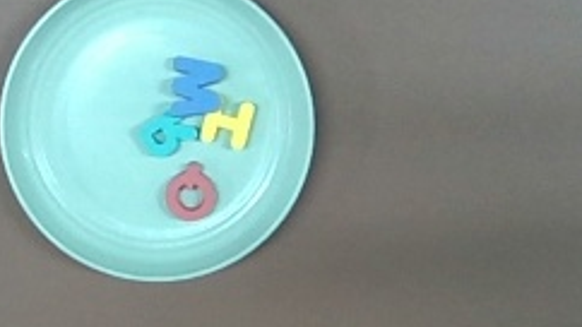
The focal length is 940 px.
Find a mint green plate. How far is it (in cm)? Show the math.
Location: (92, 70)
Edge pixels: (1, 125), (313, 125)
Size in the image = 313 - 1 = 312 px
Real size ≈ 19.8 cm
Depth = focal length × real size / size in the image = 940 × 19.8 / 312 = 59.7 cm
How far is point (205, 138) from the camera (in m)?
0.606
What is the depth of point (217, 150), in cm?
61.2
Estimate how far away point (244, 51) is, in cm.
60.0
